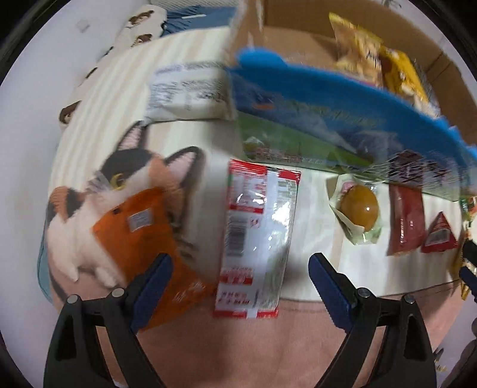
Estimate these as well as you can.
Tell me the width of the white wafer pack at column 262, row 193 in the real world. About 5 cm.
